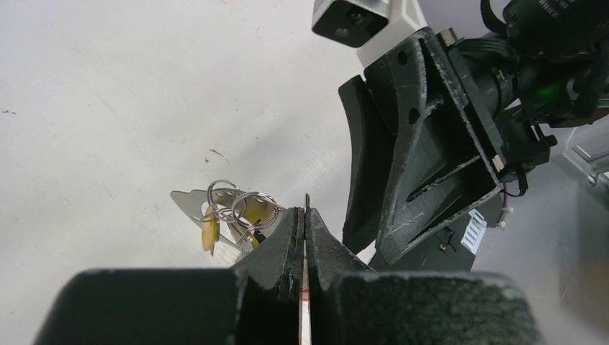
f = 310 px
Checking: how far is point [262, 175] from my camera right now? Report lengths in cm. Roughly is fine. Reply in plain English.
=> Point [262, 175] appears at a camera distance of 40 centimetres.
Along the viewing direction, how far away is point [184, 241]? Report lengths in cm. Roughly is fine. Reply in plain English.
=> From the lens, point [184, 241] is about 33 centimetres away.
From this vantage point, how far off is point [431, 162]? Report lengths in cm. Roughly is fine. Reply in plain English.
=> From the viewpoint of this photo, point [431, 162] is 18 centimetres away.
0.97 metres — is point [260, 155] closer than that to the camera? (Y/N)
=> Y.
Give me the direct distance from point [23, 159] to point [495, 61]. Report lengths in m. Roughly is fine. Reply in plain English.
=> The real-world distance between point [23, 159] and point [495, 61] is approximately 0.44 metres.
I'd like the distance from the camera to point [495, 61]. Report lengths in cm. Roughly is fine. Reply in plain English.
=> The depth of point [495, 61] is 21 centimetres.
